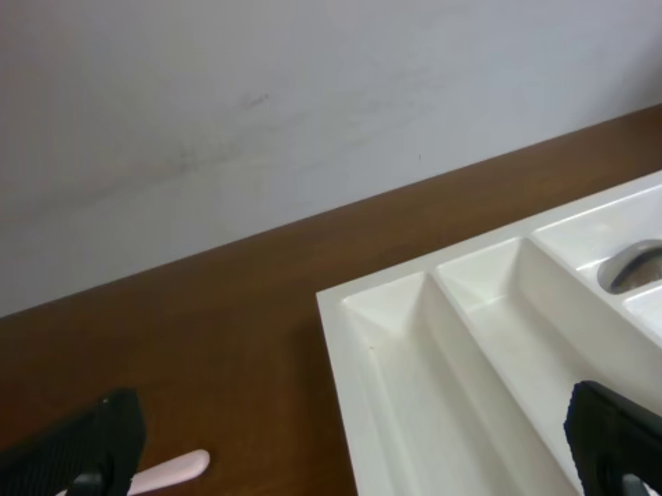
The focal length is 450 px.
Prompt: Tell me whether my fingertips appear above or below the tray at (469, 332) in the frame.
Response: below

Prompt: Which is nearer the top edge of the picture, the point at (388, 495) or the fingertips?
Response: the fingertips

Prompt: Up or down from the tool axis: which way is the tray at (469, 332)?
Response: down

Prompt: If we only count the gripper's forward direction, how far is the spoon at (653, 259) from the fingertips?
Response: 23.5 cm

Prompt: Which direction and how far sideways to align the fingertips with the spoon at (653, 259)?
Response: right by 22.8 cm

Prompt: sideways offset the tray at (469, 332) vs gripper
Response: right by 7.4 cm

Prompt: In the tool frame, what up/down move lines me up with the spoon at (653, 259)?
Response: down by 8.7 cm

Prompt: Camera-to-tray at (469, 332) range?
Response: 29.9 cm

